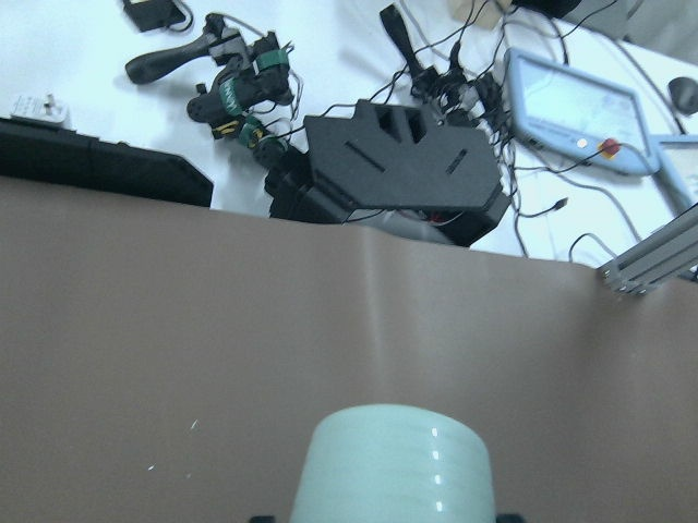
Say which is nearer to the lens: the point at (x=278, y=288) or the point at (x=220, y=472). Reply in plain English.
Between the point at (x=278, y=288) and the point at (x=220, y=472), the one closer to the camera is the point at (x=220, y=472).
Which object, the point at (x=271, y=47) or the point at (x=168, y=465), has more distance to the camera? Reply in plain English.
Of the point at (x=271, y=47) and the point at (x=168, y=465), the camera is farther from the point at (x=271, y=47).
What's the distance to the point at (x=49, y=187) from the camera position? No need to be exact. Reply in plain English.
The depth of the point at (x=49, y=187) is 44 centimeters.
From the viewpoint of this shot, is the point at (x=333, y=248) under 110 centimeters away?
yes
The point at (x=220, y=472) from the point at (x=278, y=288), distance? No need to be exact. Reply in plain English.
The point at (x=278, y=288) lies at a distance from the point at (x=220, y=472) of about 16 centimeters.
